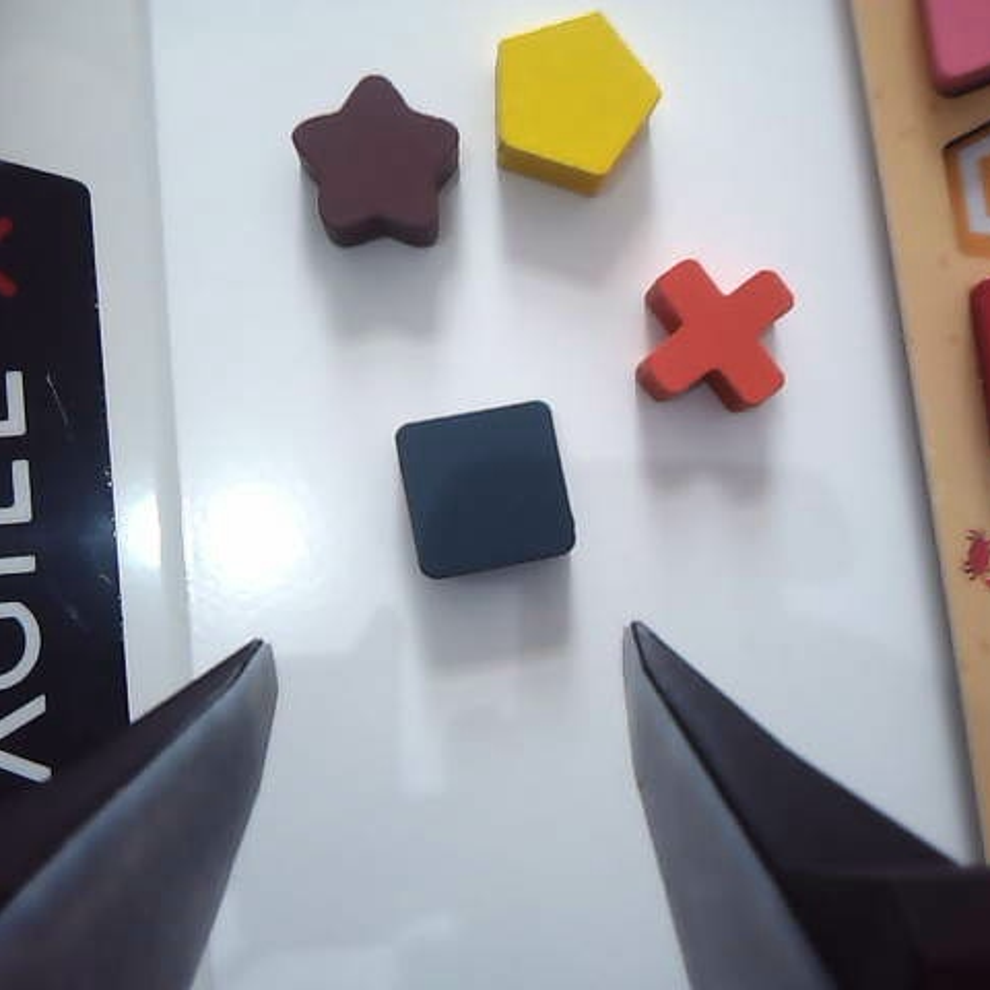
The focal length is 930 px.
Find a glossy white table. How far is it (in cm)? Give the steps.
Pixel: (347, 826)
Edge pixels: (185, 507), (916, 467)
Apparent size = √((916 − 185)² + (507 − 467)²) = 732 px
True size ≈ 16.3 cm
Distance = focal length × true size ÷ apparent size = 930 × 16.3 ÷ 732 = 20.7 cm
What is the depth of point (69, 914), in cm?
6.6
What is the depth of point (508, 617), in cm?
20.5
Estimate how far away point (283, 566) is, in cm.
19.9
